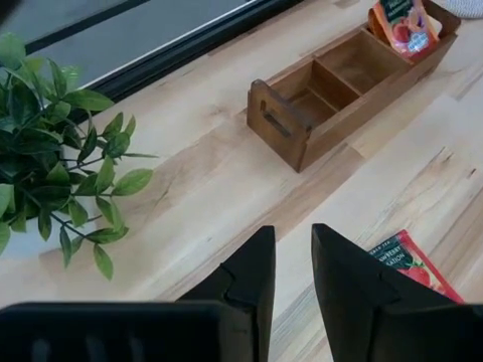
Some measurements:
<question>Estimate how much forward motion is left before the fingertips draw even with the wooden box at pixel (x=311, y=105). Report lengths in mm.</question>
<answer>262 millimetres.</answer>
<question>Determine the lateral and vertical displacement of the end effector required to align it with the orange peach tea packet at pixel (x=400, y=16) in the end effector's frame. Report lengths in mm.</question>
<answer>Right 135 millimetres / up 106 millimetres.</answer>
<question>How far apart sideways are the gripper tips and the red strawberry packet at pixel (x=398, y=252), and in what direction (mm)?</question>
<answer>Right 105 millimetres.</answer>
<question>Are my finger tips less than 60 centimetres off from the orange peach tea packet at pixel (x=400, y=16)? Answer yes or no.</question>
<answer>Yes.</answer>
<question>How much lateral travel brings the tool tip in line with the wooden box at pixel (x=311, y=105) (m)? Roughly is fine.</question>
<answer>Right 0.04 metres.</answer>
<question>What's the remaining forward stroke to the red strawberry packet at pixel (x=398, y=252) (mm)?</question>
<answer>149 millimetres.</answer>
